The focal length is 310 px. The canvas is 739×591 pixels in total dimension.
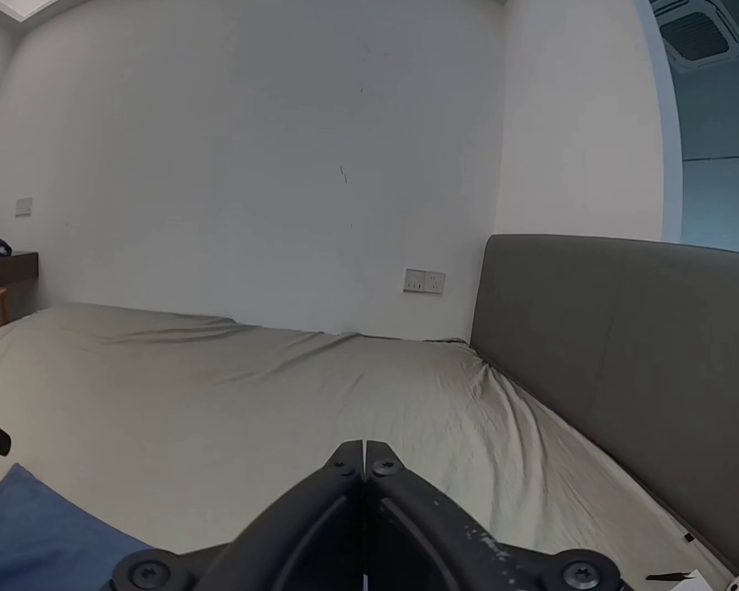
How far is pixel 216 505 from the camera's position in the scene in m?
0.352

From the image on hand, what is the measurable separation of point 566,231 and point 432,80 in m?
0.881

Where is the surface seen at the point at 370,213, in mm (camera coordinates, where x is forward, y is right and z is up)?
(1234, 4, 332)

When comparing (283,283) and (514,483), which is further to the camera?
(283,283)

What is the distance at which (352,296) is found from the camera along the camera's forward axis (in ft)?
4.207

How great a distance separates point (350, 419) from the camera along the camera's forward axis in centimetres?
66.2

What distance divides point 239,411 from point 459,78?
1.529m

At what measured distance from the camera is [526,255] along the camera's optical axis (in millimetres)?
971

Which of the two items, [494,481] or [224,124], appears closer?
[494,481]

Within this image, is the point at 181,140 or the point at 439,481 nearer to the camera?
the point at 439,481

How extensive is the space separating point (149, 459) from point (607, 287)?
1.016m

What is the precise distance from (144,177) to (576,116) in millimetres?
1688

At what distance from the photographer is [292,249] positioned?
1221 millimetres

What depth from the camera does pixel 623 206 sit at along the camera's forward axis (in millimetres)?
623

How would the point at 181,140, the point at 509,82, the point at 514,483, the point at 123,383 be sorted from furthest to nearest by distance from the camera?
the point at 509,82
the point at 181,140
the point at 123,383
the point at 514,483

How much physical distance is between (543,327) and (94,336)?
1.491 m

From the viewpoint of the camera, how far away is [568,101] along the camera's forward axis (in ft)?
2.630

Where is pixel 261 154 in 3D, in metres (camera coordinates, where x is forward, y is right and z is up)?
(1.140, -0.435, 0.575)

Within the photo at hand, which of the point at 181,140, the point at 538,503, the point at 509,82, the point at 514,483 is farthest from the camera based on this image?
the point at 509,82

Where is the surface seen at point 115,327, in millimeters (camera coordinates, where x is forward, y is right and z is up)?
(917, -953, -110)

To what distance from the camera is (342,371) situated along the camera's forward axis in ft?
2.993

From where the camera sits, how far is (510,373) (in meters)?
0.983

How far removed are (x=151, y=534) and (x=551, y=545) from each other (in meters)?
0.575
